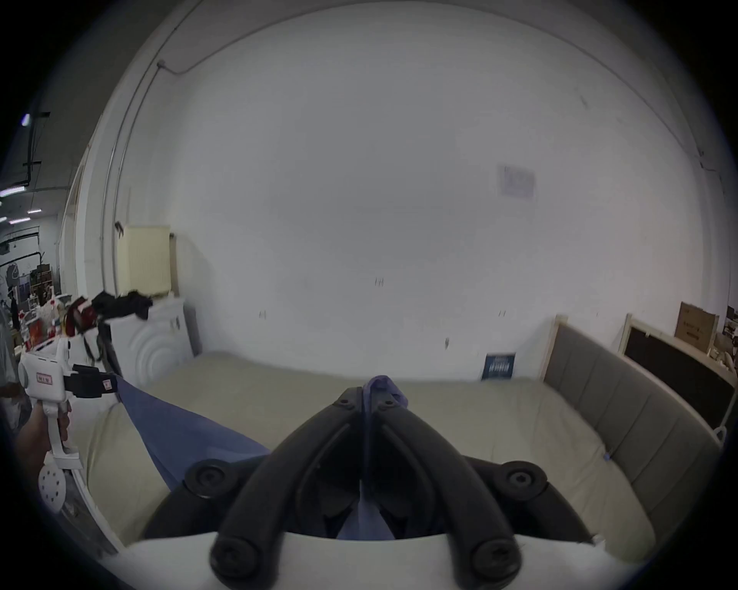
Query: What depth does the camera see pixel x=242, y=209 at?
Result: The distance between the lens and pixel x=242, y=209 is 1.013 m.
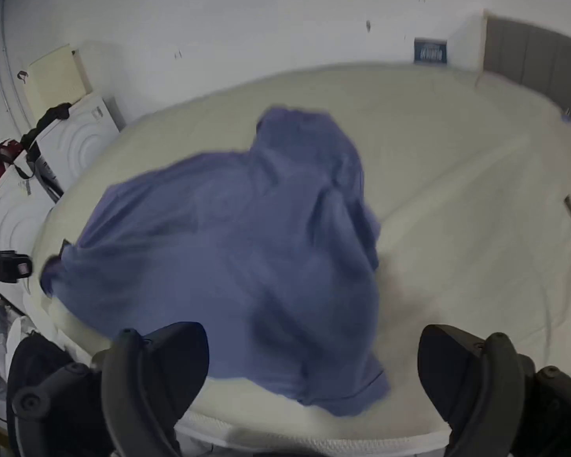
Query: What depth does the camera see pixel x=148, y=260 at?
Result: The distance between the lens and pixel x=148, y=260 is 0.275 m.
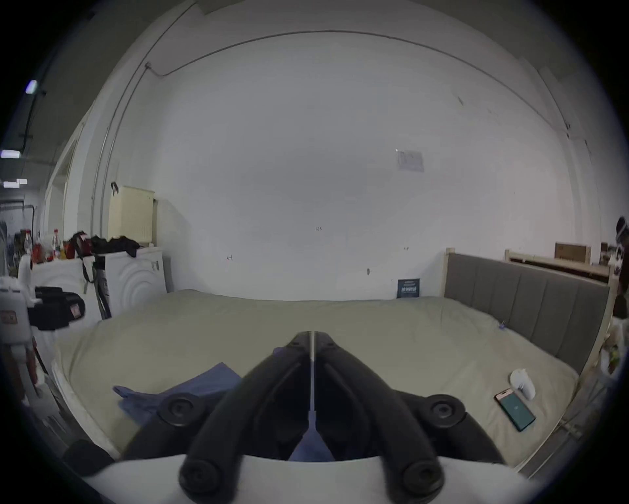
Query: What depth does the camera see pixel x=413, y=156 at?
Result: The distance between the lens and pixel x=413, y=156 is 1.132 m.
